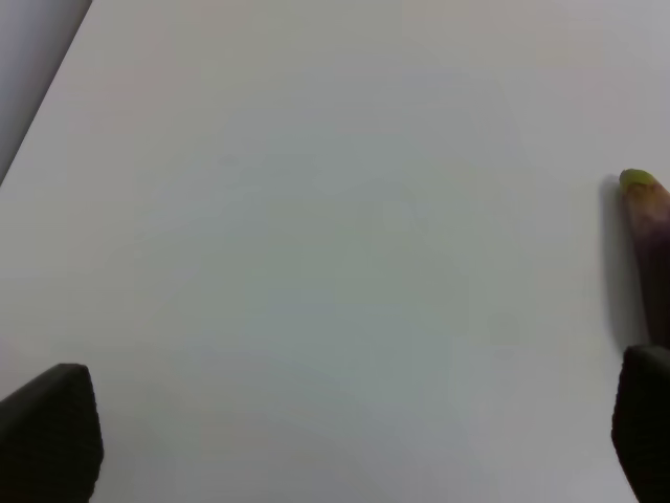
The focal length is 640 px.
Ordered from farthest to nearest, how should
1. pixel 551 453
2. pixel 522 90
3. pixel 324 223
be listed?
pixel 522 90 > pixel 324 223 > pixel 551 453

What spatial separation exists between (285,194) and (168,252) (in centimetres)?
8.9

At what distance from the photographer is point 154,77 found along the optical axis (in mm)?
500

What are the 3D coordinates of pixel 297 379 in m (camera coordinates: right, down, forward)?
(-0.024, 0.075, 0.375)

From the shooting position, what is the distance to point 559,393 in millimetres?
376

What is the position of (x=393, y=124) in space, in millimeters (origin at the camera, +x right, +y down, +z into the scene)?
(42, -97, 484)

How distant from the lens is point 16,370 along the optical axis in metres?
0.373

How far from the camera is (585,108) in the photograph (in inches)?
19.62

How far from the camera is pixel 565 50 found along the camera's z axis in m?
0.532

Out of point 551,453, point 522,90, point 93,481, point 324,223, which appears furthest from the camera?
point 522,90

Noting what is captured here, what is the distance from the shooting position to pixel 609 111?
1.633 ft

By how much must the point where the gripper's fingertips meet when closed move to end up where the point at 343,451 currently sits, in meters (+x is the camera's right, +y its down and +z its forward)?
(-0.001, 0.082, 0.234)

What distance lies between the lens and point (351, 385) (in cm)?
37.5

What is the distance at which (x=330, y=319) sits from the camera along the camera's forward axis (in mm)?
397

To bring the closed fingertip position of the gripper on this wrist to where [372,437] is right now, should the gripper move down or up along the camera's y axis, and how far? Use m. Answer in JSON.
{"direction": "down", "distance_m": 0.075}

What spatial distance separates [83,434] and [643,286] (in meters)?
0.377

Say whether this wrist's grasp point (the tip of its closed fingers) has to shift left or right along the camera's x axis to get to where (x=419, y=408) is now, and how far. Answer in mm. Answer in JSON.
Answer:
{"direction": "right", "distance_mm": 43}

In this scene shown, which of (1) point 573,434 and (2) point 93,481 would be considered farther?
(1) point 573,434

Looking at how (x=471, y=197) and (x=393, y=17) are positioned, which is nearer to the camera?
(x=471, y=197)

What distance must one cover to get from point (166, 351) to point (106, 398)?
4.2cm

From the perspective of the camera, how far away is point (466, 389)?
1.233 feet

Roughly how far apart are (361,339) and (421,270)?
6.3cm

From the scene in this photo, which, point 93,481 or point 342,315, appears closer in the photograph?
point 93,481

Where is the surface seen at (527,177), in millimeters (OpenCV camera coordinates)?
(136, -54, 461)

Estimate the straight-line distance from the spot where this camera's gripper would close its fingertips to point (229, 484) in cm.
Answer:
25.1

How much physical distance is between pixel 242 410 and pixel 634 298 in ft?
0.839

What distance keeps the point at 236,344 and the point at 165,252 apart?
0.082 m
